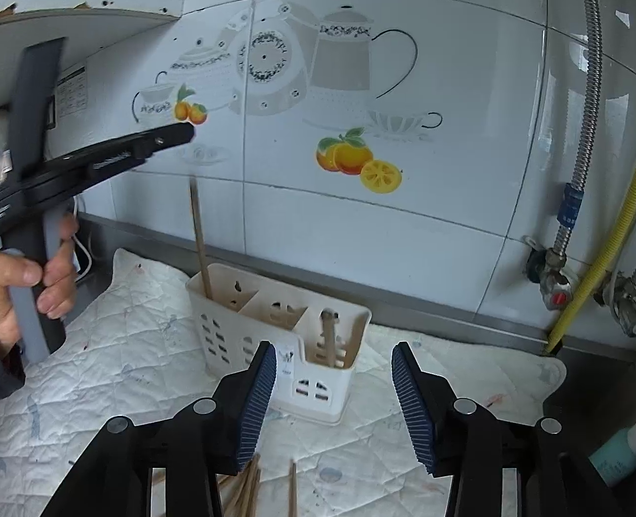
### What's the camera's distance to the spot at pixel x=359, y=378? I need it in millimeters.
388 mm.

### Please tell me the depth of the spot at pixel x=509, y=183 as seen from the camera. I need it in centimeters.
27.3 cm.

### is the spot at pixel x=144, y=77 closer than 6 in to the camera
No.

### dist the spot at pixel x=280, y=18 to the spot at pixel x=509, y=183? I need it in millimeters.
319 mm.

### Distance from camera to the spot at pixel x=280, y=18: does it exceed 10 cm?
Yes.

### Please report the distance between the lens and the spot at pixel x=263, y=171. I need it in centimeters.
37.2 cm.

